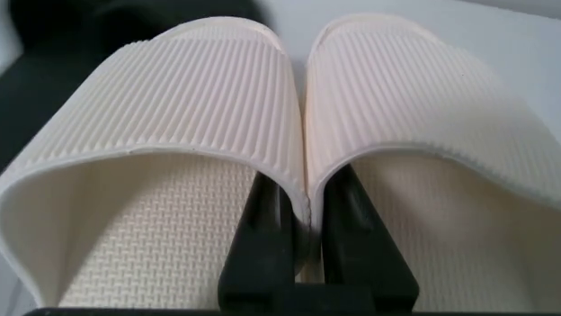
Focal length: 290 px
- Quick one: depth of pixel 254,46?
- 14.3 centimeters
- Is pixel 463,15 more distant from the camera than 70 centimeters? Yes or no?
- No
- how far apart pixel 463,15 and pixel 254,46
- 26.5 centimeters
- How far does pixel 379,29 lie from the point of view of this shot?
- 16.2 centimeters
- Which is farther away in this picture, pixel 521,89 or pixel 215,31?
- Pixel 521,89
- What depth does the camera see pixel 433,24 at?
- 29.0 centimeters
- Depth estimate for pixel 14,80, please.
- 23.0 centimeters
